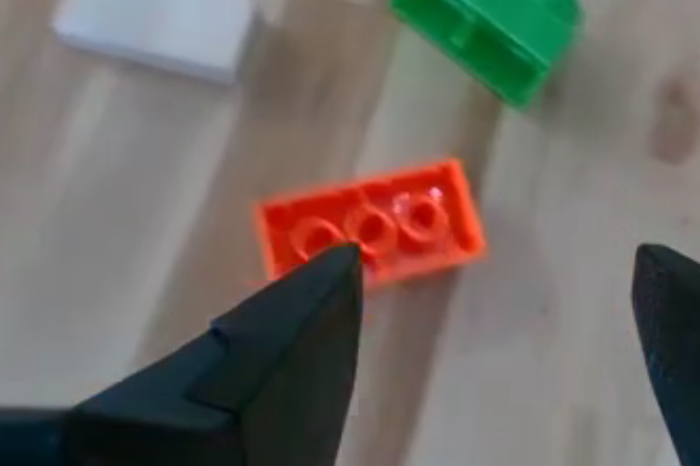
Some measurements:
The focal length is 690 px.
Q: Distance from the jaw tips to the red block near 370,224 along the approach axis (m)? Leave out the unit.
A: 0.094
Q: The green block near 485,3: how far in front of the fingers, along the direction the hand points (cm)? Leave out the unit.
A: 13.4
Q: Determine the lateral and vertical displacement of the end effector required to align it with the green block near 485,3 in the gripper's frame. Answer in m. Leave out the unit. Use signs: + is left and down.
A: -0.002, -0.027
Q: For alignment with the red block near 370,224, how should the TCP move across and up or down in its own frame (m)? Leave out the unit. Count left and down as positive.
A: 0.034, 0.035
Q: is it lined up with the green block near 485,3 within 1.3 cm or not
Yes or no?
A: No.
